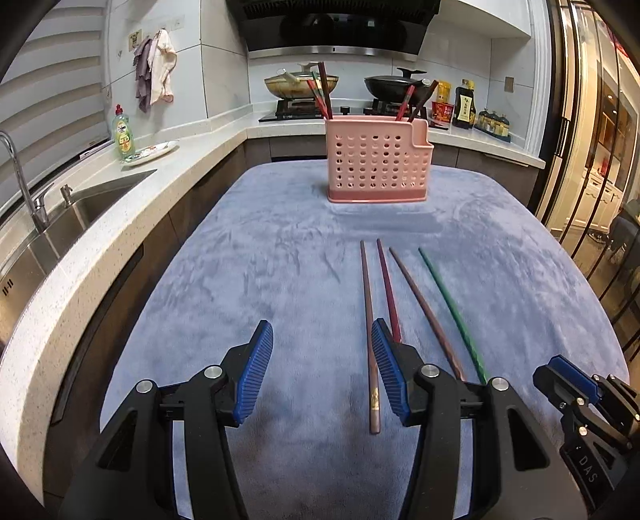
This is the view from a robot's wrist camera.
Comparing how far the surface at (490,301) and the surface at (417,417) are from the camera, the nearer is the surface at (417,417).
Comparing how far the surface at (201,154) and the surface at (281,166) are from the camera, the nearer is the surface at (201,154).
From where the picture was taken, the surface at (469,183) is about 0.501 m away.
